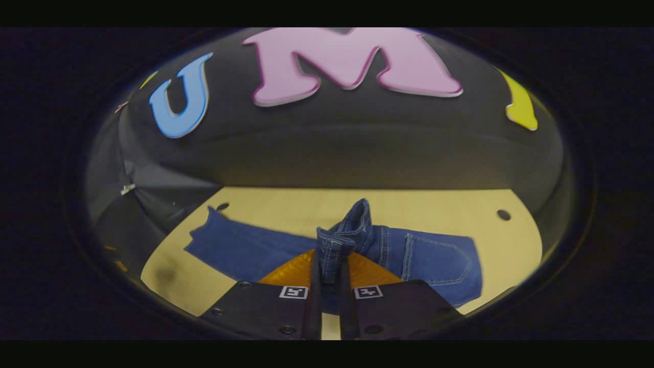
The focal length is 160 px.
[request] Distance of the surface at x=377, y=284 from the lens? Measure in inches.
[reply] 3.0 in
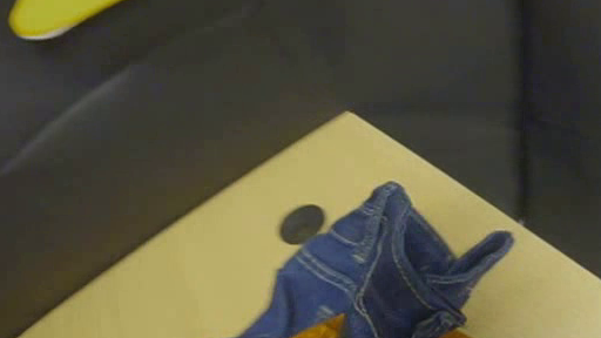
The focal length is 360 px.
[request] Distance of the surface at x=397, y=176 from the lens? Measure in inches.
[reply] 12.6 in
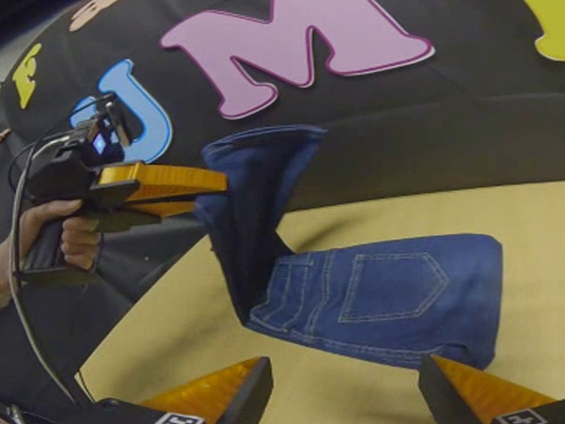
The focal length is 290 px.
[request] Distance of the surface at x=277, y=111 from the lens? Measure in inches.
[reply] 18.6 in
